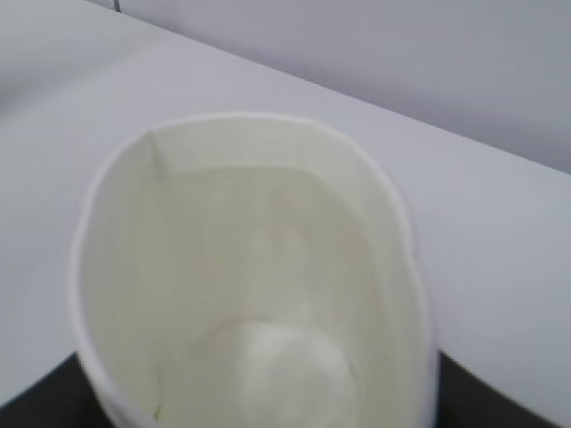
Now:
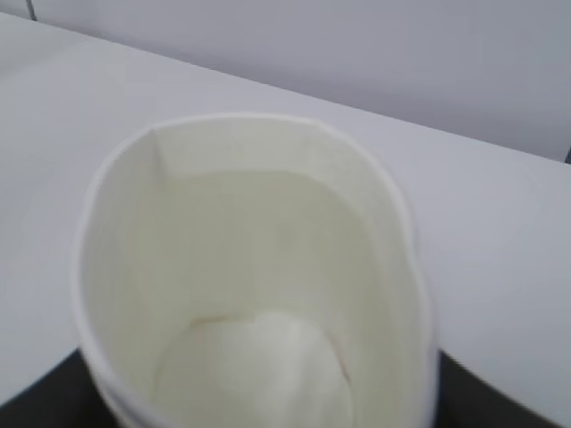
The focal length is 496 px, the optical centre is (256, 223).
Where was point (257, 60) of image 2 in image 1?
[329, 68]
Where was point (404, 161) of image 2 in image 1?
[481, 192]
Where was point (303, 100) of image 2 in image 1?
[377, 116]
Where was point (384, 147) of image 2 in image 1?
[461, 174]
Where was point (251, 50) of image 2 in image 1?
[324, 58]
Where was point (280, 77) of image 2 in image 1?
[352, 87]
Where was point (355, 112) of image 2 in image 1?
[430, 132]
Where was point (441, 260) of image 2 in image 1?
[519, 305]
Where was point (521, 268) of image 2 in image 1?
out of view
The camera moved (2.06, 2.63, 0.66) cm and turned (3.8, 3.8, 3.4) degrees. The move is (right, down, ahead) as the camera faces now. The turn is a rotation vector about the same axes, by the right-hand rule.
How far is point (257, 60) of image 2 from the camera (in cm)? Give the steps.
Same point in image 1: (329, 68)
Lens distortion: small
Corrected for the turn = (329, 68) rotated by (-3.8, -3.8, -3.4) degrees = (287, 101)
Disparity in y = 101 - 60 = 41 px
Pixels from centre = 101 - 223 = -122 px
Depth = (focal length * move down - pixels from centre * move ahead) / disparity = (496 * 2.63 - (-122) * 0.66) / 41 = (1304.48 - (-80.52)) / 41 = 1385 / 41 = 33.8 cm
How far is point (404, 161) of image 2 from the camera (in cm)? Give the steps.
Same point in image 1: (481, 192)
Lens distortion: small
Corrected for the turn = (481, 192) rotated by (-3.8, -3.8, -3.4) degrees = (441, 213)
Disparity in y = 213 - 161 = 52 px
Pixels from centre = 213 - 223 = -10 px
Depth = (focal length * move down - pixels from centre * move ahead) / disparity = (496 * 2.63 - (-10) * 0.66) / 52 = (1304.48 - (-6.6)) / 52 = 1311.08 / 52 = 25.2 cm
